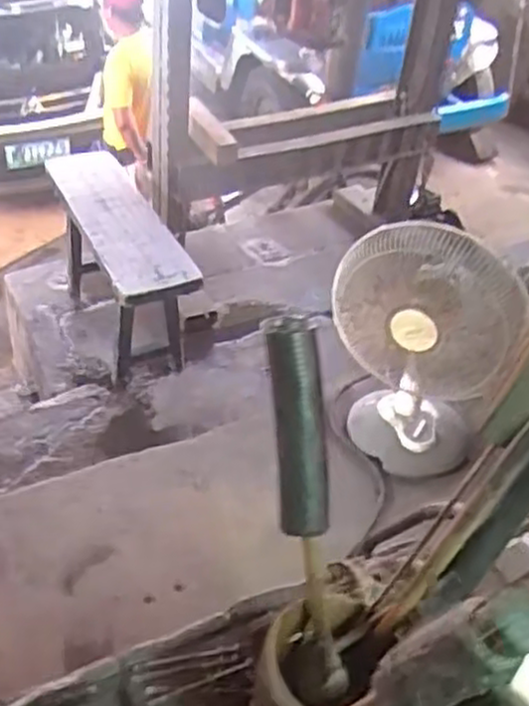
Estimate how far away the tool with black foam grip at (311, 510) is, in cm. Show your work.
Edges: (289, 316), (323, 704)
Actual size ≈ 21.6 cm
Apparent size = √((323 − 289)² + (704 − 316)²) = 389 px
Focal length ≈ 770 px
Distance = focal length × actual size ÷ apparent size = 770 × 21.6 ÷ 389 = 42.8 cm
